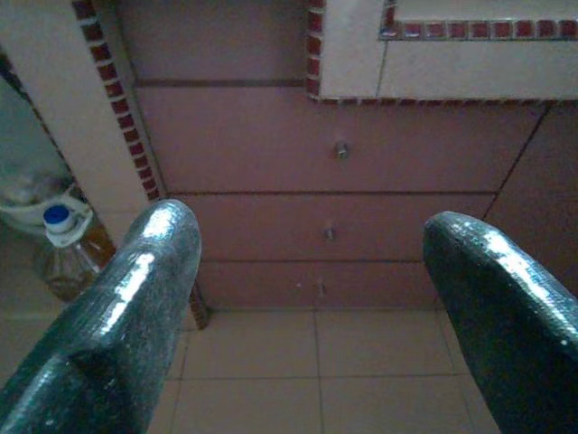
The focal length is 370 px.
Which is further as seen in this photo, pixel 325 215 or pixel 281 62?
pixel 325 215

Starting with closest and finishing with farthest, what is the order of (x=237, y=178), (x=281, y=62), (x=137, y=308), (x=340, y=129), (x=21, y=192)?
1. (x=137, y=308)
2. (x=281, y=62)
3. (x=340, y=129)
4. (x=237, y=178)
5. (x=21, y=192)

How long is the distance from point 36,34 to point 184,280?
37.8 centimetres

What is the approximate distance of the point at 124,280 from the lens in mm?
64

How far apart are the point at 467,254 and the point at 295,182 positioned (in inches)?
17.56

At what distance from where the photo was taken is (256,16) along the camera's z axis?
0.356 meters

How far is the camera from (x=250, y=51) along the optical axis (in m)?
0.380

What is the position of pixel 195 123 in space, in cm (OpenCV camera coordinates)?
(-11.7, -11.6, 44.7)

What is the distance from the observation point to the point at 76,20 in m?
0.327

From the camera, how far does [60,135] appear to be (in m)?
0.422

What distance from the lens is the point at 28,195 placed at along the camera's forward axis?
2.360 feet

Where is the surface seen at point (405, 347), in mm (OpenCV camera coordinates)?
(252, 287, 808)

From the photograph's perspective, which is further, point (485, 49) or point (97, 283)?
point (485, 49)

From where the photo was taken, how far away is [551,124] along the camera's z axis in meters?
0.446

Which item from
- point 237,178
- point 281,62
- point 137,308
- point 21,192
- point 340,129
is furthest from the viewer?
point 21,192

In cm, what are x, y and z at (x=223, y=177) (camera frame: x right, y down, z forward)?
(-9.5, -5.7, 51.5)

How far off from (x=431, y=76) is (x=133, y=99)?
1.048ft

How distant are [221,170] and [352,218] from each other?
218 mm

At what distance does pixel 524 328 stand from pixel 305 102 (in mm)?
389

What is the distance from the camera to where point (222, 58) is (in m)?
0.388

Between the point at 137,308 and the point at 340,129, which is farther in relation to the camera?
the point at 340,129

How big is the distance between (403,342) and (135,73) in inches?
28.92

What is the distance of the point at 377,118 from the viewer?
434 mm
